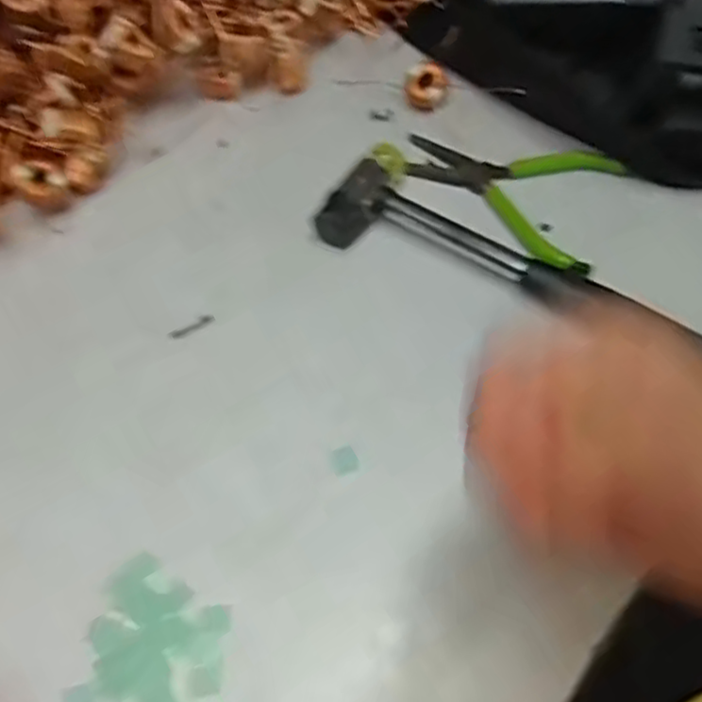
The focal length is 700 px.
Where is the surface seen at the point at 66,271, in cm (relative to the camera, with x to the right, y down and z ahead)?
(-14.6, -4.1, 35.9)

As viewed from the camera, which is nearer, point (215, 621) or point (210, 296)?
point (215, 621)

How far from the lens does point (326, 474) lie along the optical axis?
296 mm

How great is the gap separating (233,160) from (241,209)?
0.040 meters

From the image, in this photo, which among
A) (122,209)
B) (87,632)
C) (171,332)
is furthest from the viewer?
(122,209)

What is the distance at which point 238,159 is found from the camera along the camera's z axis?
0.391 m

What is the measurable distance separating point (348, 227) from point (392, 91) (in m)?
0.108

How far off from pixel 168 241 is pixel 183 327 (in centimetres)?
5.3

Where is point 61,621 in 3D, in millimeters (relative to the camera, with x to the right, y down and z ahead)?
(-112, 105, 271)

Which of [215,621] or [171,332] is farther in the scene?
[171,332]

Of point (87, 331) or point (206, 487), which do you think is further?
point (87, 331)

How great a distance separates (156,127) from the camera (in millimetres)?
403

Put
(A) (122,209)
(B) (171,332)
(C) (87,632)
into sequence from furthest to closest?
(A) (122,209) → (B) (171,332) → (C) (87,632)

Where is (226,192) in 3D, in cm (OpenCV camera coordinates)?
(-6.7, -8.6, 37.7)

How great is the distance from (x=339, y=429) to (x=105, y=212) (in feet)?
0.594

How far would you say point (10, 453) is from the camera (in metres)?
0.315

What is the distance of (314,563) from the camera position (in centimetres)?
27.8

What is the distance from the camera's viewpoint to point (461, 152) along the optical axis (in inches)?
15.21

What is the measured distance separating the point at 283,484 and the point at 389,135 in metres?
0.212

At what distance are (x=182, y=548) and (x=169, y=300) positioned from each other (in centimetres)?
12.4

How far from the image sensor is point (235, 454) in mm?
299

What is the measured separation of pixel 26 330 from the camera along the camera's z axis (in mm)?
348

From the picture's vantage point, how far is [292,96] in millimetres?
417
